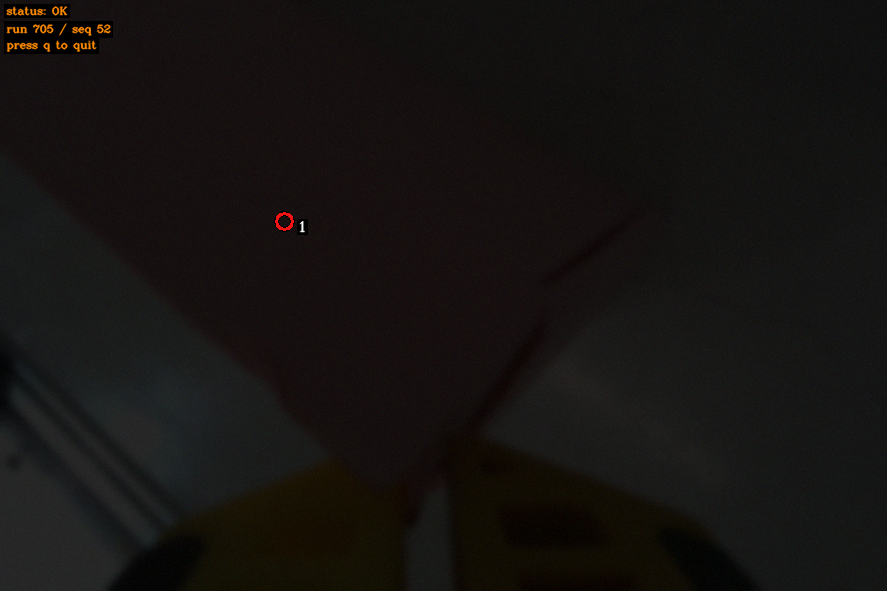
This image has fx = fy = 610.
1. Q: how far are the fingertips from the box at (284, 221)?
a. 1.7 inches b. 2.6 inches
a.
